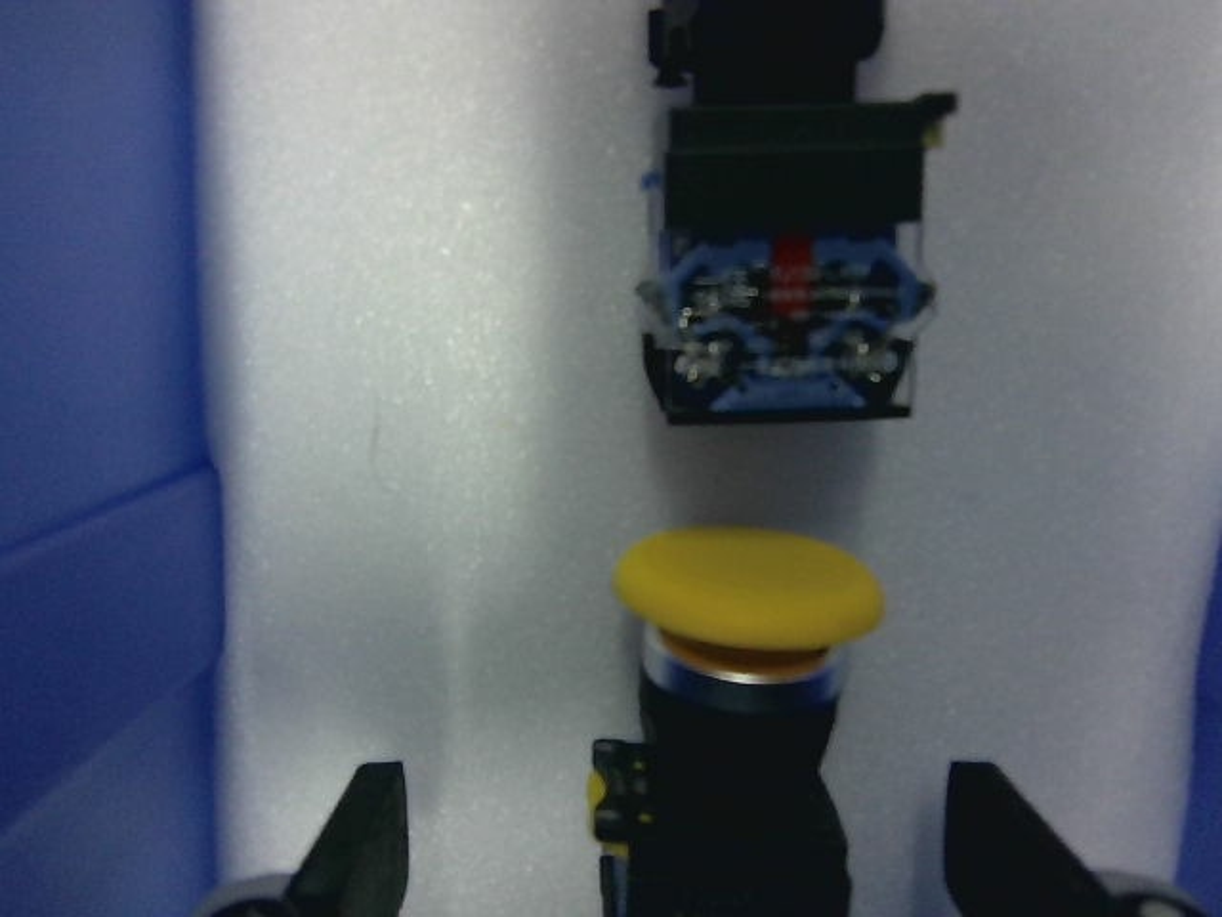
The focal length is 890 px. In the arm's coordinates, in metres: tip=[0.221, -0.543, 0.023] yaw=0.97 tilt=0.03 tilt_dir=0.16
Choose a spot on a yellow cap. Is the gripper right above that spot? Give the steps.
Yellow cap: at (722, 587)
Going straight down, the gripper lands at: (684, 779)
Gap right in the image ≈ 0.004 m
Gap up in the image ≈ 0.044 m
Image right, in the arm's axes = (cos(yaw), sin(yaw)) = (cos(0.97), sin(0.97)) = (0.565, 0.825)
Image up, in the arm's axes = (-sin(yaw), cos(yaw)) = (-0.825, 0.565)
Move = gap right × image right + gap up × image up = 0.004 × (0.565, 0.825) + 0.044 × (-0.825, 0.565) = (-0.034, 0.028) m
New position = tip + move = (0.221, -0.543) + (-0.034, 0.028) = (0.187, -0.515) m
Distance to move = √((-0.034)² + 0.028²) = 0.044 m
Lined up (within 0.02 m)? 0.044 ≥ 0.02, so no
